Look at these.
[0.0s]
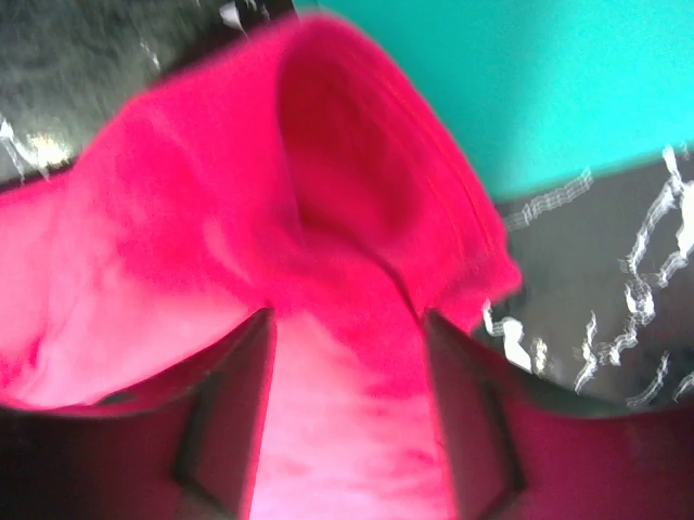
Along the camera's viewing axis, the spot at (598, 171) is 4.9 in out.
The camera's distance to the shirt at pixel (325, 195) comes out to 5.0 in.
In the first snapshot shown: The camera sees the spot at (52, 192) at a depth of 5.0 in.
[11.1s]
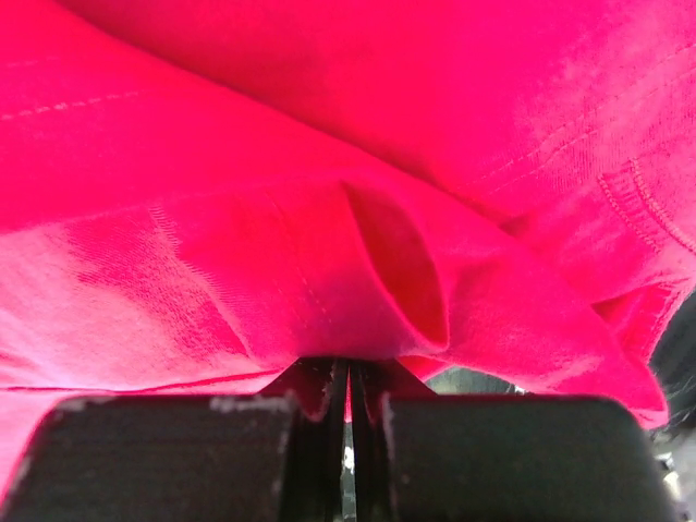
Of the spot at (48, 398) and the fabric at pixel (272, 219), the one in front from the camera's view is the fabric at pixel (272, 219).
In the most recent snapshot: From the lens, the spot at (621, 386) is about 5.9 in away.
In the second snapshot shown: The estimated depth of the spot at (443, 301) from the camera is 4.8 in.
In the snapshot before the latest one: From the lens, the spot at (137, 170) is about 4.7 in away.
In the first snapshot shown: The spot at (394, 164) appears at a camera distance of 4.8 in.
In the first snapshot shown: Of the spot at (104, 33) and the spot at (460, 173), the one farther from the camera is the spot at (460, 173).
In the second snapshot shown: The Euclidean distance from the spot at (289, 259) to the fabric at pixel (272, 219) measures 0.4 in.
